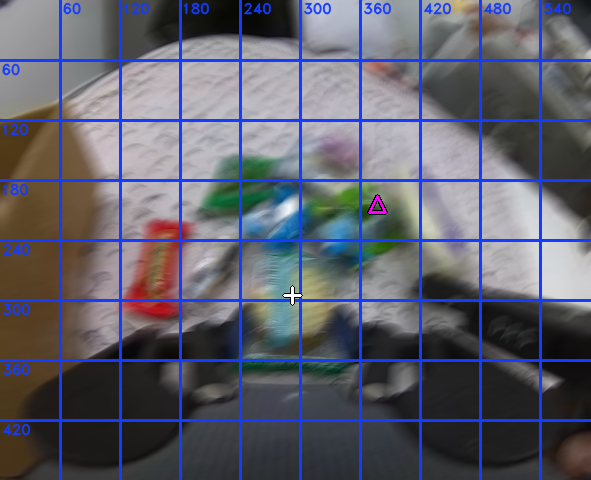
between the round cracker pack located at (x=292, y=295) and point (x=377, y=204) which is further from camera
point (x=377, y=204)
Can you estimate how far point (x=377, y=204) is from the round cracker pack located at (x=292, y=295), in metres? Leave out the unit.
0.100
